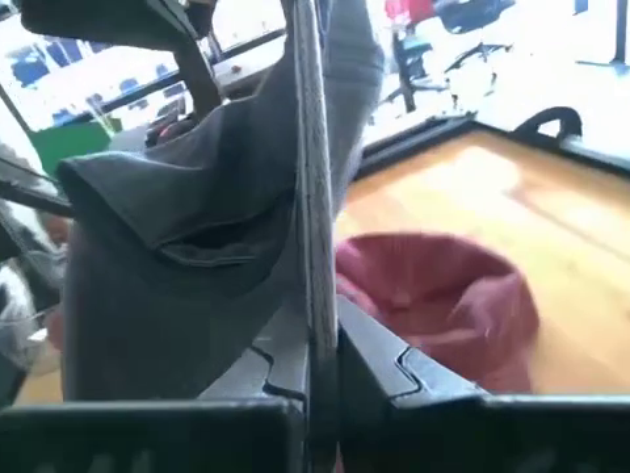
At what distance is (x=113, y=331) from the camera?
0.17m

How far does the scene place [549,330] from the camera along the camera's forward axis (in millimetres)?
344

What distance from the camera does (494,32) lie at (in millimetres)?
3575

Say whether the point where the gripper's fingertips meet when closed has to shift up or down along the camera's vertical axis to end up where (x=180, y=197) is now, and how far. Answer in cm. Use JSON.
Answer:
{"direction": "up", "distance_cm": 3.4}

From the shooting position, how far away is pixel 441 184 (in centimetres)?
58.9

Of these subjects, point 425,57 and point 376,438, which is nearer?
point 376,438

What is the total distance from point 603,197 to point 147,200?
468mm

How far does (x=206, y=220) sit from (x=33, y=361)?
0.51 m

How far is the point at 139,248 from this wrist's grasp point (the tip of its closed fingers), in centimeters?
9.2

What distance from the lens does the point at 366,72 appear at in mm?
143

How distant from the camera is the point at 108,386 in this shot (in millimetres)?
163

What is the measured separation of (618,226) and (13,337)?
69.8 cm

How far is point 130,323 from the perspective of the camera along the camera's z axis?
16.5 cm

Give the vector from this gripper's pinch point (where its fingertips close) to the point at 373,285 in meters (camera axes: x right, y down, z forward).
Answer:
(0.053, 0.028, 0.298)

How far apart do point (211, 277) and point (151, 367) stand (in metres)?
0.04

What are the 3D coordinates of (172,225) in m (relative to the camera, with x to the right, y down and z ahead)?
(-0.057, -0.004, 0.166)

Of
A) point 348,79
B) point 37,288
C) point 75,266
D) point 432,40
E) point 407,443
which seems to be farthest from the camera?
point 432,40

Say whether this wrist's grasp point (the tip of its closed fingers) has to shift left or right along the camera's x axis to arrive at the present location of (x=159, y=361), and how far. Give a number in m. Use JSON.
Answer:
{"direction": "left", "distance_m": 0.062}

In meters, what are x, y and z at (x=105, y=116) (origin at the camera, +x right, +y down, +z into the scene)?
(-1.717, -0.985, 3.333)

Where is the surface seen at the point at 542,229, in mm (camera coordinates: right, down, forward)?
(228, -7, 447)

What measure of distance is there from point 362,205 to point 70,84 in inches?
135.79

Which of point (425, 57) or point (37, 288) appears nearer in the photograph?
point (37, 288)

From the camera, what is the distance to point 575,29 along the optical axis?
3366 millimetres

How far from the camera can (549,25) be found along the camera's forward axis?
3.47 metres

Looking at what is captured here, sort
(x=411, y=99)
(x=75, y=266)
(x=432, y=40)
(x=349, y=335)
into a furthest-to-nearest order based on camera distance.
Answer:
(x=432, y=40), (x=411, y=99), (x=75, y=266), (x=349, y=335)

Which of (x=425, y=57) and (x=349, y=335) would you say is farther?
(x=425, y=57)
